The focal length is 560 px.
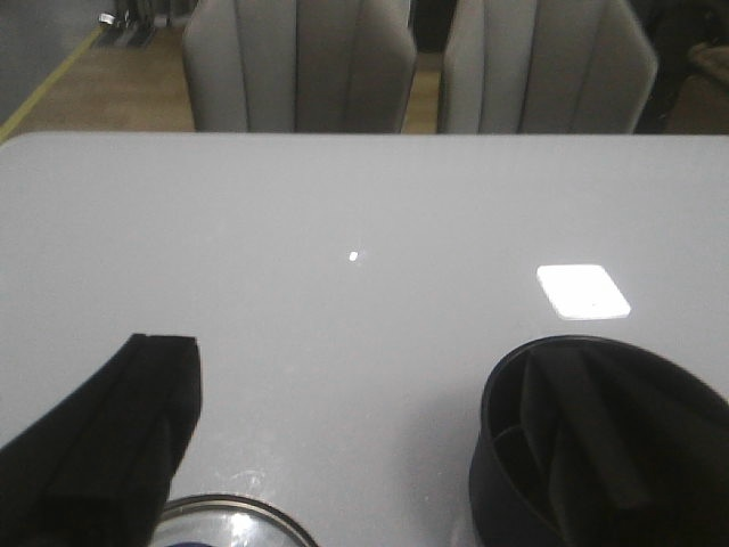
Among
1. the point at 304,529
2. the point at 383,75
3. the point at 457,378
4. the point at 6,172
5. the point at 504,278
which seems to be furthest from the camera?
the point at 383,75

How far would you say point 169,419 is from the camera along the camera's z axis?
0.091 metres

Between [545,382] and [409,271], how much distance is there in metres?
0.499

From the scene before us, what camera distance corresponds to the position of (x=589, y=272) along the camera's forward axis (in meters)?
0.617

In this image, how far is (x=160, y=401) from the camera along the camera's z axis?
8.8 centimetres

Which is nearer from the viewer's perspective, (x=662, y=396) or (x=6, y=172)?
(x=662, y=396)

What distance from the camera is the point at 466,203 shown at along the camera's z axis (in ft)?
2.363

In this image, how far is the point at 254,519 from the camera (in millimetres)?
371

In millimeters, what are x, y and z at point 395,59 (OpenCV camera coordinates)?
(64, -398, 1186)

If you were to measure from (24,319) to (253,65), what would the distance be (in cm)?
85.8

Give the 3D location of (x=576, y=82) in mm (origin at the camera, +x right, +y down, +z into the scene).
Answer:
(485, -379, 1290)

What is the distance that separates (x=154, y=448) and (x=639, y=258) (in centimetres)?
66.3

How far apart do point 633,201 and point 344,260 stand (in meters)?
0.416

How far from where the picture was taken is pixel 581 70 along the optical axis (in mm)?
1279

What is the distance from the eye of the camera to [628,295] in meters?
0.590

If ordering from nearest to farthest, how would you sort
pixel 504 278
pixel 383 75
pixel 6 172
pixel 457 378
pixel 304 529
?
pixel 304 529 → pixel 457 378 → pixel 504 278 → pixel 6 172 → pixel 383 75

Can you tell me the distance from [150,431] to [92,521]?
1.4 centimetres

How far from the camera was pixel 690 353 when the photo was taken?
0.526 metres

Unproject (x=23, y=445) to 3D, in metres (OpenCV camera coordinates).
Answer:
(-0.047, 0.027, 0.078)

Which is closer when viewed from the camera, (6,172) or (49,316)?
(49,316)

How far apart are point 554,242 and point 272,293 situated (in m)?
0.337

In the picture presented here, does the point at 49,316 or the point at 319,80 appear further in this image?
the point at 319,80

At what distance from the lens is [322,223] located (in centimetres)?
66.1
